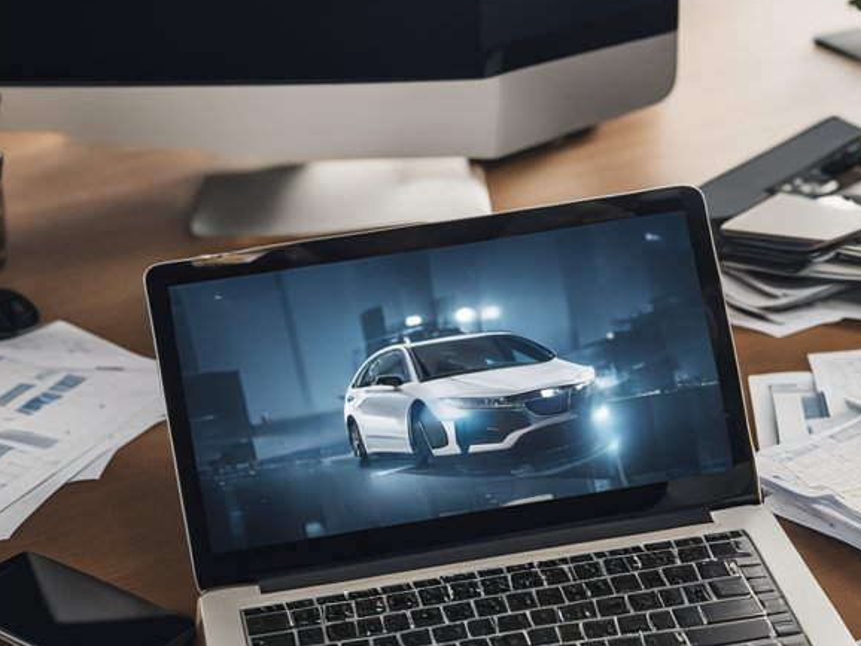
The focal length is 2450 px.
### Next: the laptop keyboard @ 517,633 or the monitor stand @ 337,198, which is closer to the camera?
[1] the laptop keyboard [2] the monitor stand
[1]

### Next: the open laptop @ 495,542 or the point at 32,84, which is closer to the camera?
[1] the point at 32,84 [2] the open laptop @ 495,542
[2]

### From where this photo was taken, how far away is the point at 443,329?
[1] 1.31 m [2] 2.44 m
[1]

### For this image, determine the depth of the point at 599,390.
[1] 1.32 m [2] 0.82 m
[1]

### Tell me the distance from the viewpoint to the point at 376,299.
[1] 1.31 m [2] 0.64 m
[1]

